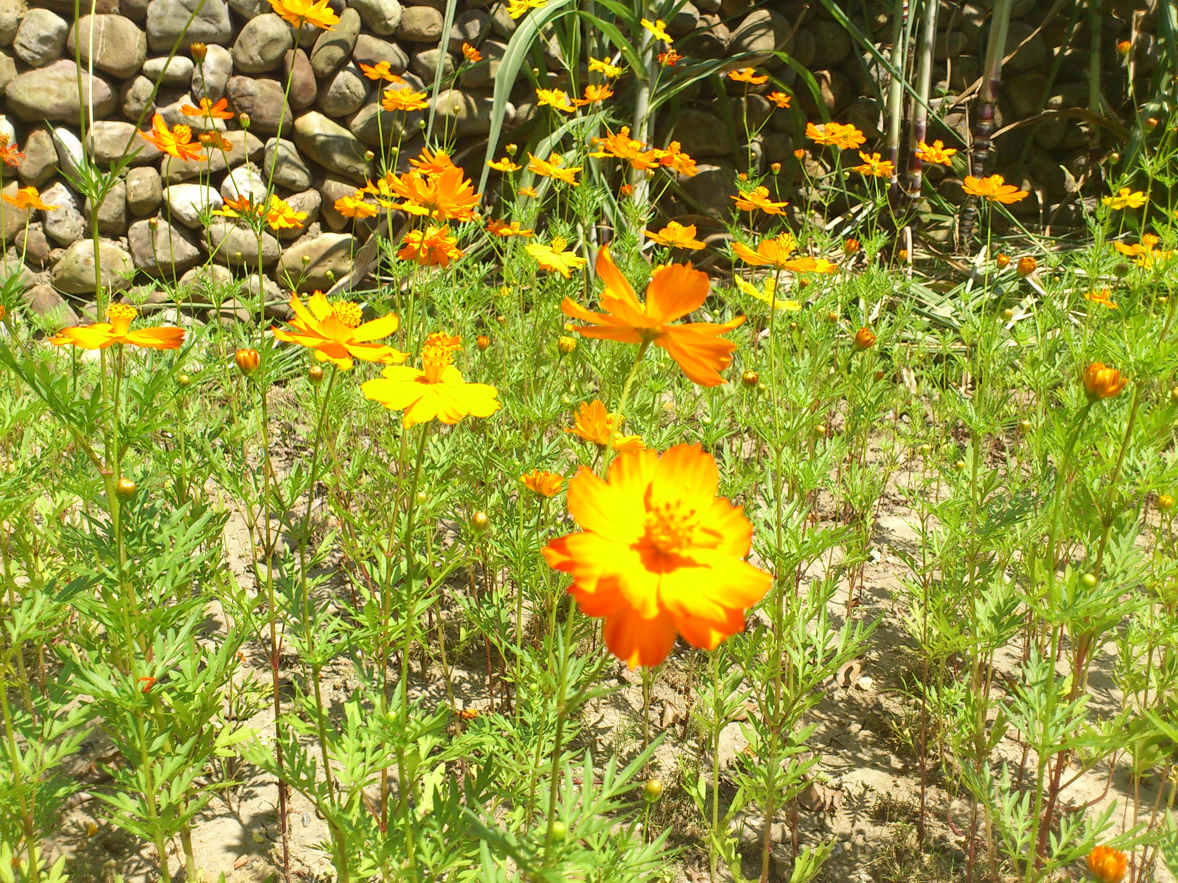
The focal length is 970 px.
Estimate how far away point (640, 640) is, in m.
0.261
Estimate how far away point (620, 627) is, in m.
0.262
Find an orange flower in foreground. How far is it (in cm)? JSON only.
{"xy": [659, 553], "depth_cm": 28.7}
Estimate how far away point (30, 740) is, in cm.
40.3
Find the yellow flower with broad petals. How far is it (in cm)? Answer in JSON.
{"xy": [432, 387], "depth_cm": 36.5}
